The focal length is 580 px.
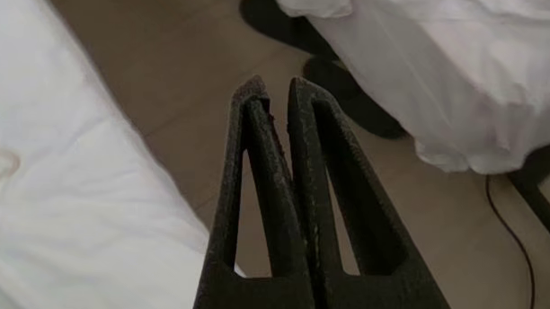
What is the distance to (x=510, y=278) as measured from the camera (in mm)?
1320

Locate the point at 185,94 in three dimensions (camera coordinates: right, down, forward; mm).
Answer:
(-207, -138, 1309)

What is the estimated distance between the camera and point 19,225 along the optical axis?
0.612 m

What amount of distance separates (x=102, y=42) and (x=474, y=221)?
3.084 ft

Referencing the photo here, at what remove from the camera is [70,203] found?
0.630 m

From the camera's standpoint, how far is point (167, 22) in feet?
4.431

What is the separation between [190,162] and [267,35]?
1.175 feet

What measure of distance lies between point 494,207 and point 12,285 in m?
1.079

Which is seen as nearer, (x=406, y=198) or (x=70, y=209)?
(x=70, y=209)

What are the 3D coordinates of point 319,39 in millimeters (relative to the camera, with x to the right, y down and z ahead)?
(100, -271, 1364)

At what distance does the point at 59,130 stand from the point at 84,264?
0.520 feet

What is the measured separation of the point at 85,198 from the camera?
637 millimetres

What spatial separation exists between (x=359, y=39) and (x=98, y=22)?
2.210 ft

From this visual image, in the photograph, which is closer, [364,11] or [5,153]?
[5,153]

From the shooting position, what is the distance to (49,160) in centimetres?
64.3

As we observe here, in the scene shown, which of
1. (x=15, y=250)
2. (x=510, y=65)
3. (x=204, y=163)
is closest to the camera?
(x=15, y=250)

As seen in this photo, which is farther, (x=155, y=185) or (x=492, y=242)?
(x=492, y=242)

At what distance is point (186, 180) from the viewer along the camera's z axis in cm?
125.3

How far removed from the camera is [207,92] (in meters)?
1.317

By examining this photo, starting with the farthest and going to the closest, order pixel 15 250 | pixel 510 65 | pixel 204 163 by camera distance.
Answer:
pixel 204 163 > pixel 510 65 > pixel 15 250

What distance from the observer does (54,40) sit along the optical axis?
0.702 metres

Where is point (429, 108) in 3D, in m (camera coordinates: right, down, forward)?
(0.240, -0.075, 0.936)

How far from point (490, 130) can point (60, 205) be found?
61.1 centimetres
